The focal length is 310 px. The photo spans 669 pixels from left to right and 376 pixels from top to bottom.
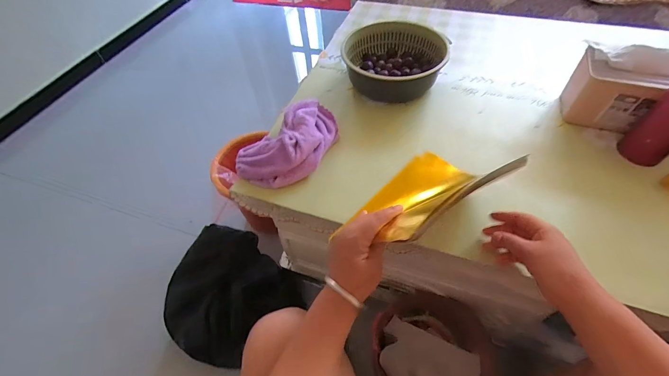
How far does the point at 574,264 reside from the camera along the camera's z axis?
13.87 inches

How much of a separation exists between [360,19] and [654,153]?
75.4 centimetres

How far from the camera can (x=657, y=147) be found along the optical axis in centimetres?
51.8

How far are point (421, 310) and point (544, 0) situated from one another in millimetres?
1210

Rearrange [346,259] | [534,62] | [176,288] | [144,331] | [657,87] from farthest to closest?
[144,331], [176,288], [534,62], [657,87], [346,259]

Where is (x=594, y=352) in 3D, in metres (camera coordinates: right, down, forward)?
(0.272, 0.172, 0.329)

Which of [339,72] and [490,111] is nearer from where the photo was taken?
[490,111]

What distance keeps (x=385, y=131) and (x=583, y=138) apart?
36.4 cm

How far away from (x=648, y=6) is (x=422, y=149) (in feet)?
3.813

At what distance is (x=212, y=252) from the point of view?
0.799 m

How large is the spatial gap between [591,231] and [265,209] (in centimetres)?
53.7

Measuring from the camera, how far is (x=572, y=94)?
1.978 feet

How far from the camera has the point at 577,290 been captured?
0.339 metres

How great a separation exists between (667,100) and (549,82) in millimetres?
220

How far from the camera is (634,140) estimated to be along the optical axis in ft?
1.776

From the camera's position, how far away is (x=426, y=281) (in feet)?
2.210

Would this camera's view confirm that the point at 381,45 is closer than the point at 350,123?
No

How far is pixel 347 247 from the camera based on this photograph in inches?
14.66

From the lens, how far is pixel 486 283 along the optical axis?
23.16 inches

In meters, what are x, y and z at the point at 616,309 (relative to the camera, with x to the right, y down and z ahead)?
(0.287, 0.124, 0.319)

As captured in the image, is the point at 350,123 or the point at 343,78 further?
the point at 343,78

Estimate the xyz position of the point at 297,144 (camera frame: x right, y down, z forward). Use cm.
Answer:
(-6.4, -7.5, 54.7)

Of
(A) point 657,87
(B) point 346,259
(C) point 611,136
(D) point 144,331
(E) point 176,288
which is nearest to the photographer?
(B) point 346,259
